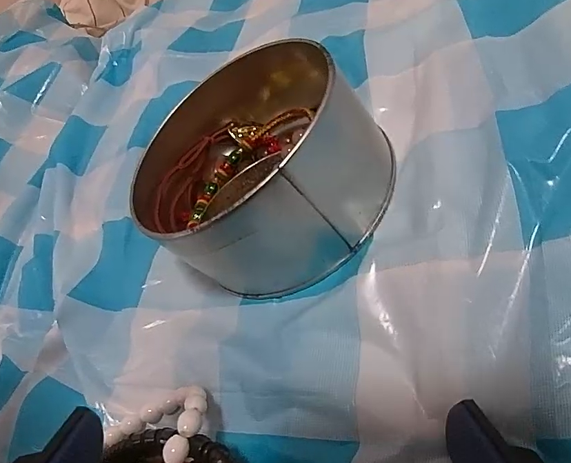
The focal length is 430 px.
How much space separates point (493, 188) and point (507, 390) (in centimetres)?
6.0

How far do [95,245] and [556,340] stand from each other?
235mm

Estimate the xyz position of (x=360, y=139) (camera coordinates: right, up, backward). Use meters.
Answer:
(0.025, 0.032, -0.142)

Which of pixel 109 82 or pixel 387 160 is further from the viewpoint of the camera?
pixel 109 82

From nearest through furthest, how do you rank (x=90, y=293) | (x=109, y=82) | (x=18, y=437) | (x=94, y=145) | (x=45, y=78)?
(x=18, y=437), (x=90, y=293), (x=94, y=145), (x=109, y=82), (x=45, y=78)

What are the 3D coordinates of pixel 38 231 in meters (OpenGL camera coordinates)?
(-0.183, 0.006, -0.279)

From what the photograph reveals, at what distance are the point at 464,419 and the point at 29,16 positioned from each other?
0.672 meters

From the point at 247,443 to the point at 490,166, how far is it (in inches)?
4.66

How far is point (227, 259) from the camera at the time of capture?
143 millimetres

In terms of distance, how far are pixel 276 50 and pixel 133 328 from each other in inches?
5.58

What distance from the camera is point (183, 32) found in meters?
0.349

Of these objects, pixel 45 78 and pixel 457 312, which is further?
pixel 45 78

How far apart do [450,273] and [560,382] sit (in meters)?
0.045

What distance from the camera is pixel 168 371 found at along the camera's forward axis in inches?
6.36

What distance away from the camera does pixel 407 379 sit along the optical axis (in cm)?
10.9

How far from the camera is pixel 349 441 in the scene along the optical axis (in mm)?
107

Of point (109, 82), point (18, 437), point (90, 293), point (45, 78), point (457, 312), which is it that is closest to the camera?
point (457, 312)

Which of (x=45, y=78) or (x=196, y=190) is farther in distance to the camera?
(x=45, y=78)

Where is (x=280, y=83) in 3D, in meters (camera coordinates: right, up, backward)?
(-0.002, 0.068, -0.188)

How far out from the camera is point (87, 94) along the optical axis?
349 millimetres

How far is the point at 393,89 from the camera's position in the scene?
185 millimetres

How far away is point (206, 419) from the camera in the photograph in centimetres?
13.8

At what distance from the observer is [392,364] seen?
4.47 inches
